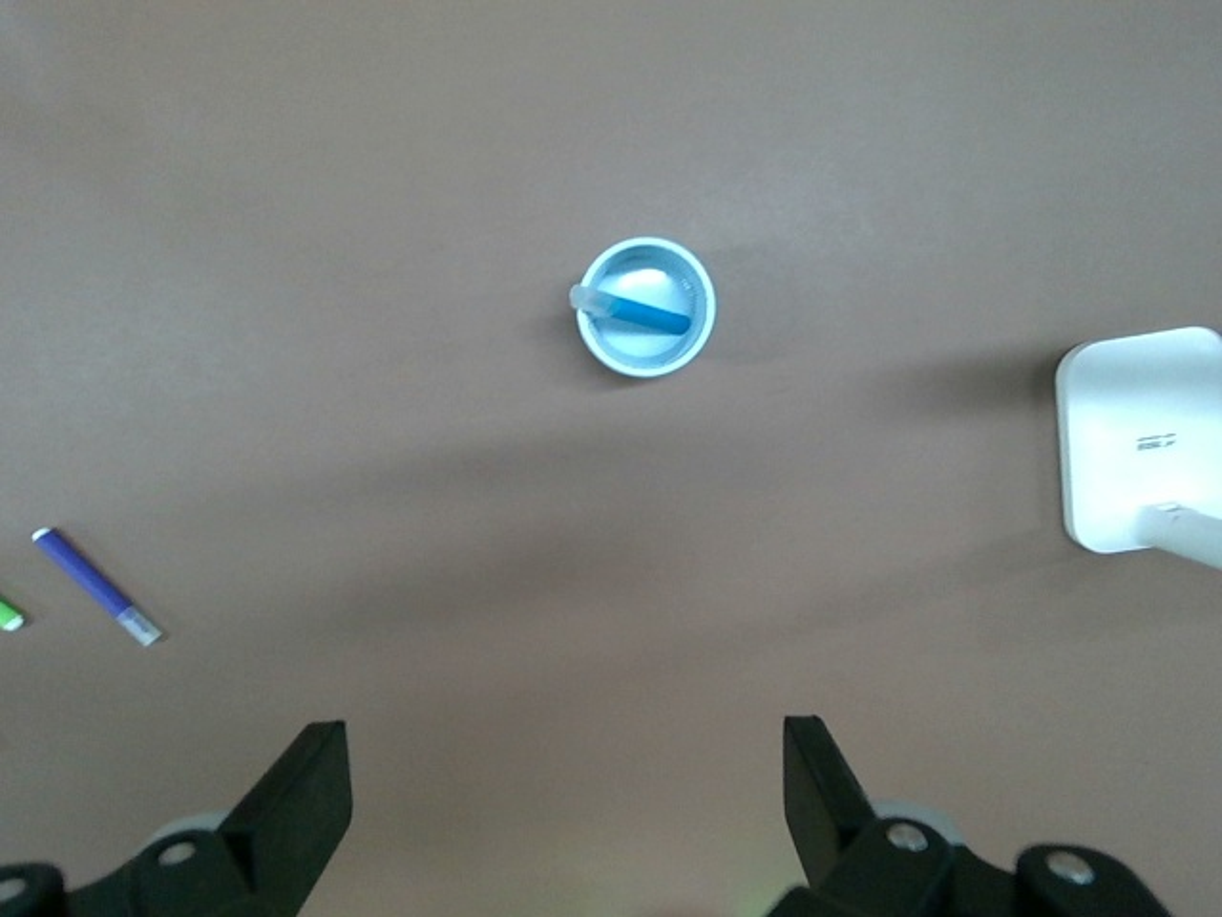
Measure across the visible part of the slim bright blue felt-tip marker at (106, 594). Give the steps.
Real size: about 13.3 cm
Endpoints: (39, 530), (155, 641)
Apparent size = sqrt((155 - 39)^2 + (641 - 530)^2) = 161 px
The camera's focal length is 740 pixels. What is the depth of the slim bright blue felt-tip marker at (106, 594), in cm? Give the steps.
Depth = focal length * real size / apparent size = 740 * 13.3 / 161 = 61.1 cm
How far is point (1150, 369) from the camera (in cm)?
55.3
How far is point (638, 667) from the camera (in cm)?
63.3
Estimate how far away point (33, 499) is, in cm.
62.7
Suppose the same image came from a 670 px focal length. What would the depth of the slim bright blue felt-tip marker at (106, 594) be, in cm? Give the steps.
Depth = focal length * real size / apparent size = 670 * 13.3 / 161 = 55.3 cm
